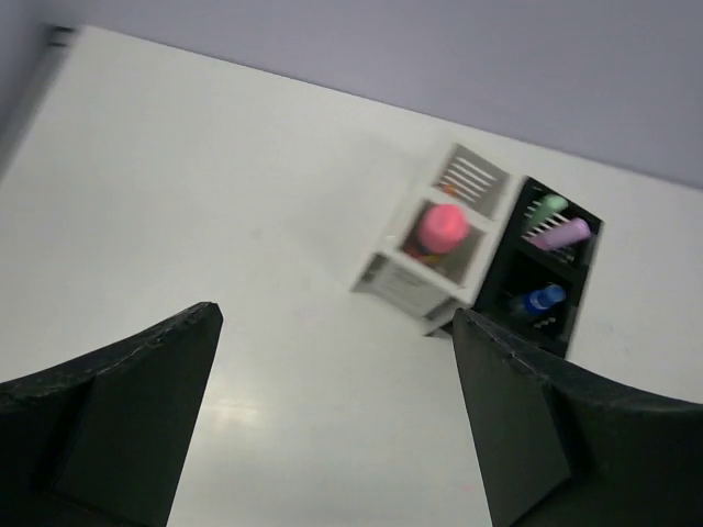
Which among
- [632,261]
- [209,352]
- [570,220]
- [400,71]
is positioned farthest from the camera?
[632,261]

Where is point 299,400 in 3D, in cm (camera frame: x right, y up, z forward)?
(-5.8, -14.6, 47.4)

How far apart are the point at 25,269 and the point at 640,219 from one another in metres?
0.862

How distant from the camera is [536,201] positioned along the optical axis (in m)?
0.500

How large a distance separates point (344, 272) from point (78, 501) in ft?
1.533

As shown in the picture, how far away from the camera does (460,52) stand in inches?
22.52

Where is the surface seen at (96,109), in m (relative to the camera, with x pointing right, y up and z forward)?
(-0.328, 0.203, 0.547)

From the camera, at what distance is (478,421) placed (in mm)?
120

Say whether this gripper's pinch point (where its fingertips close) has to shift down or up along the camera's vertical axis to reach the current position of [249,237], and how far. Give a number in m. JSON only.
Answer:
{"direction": "up", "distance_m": 0.053}

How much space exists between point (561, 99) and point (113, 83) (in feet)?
2.058

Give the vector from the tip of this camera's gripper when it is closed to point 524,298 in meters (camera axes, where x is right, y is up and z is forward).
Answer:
(0.185, -0.015, 0.296)

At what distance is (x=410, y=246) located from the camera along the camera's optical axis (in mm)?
454

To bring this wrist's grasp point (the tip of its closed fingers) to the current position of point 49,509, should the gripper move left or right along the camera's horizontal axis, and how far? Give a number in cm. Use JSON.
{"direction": "left", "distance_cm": 4.5}

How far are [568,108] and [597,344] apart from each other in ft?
1.145

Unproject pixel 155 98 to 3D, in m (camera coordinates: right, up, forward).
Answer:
(-0.262, 0.227, 0.572)

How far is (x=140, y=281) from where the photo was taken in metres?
0.481

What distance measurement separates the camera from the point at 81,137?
52.8 centimetres

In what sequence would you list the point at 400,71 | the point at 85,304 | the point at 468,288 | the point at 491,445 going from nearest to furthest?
the point at 491,445 < the point at 468,288 < the point at 85,304 < the point at 400,71

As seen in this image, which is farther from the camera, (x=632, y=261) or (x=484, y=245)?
(x=632, y=261)

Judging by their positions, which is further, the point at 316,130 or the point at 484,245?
the point at 316,130

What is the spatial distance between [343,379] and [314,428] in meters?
0.062

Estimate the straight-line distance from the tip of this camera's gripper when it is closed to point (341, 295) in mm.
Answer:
381

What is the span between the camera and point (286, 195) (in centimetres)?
56.3

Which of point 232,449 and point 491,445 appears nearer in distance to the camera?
point 491,445

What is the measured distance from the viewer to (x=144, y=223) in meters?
0.507

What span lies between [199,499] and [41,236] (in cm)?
33.1

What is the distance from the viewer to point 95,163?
0.520 meters
